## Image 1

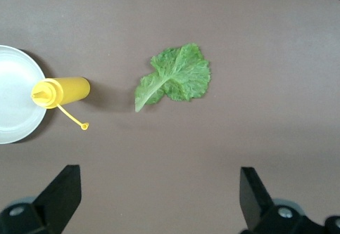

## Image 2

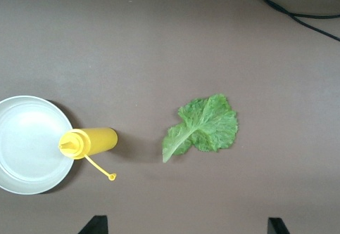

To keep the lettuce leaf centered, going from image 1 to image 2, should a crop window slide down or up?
down

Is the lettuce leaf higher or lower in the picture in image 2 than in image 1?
lower

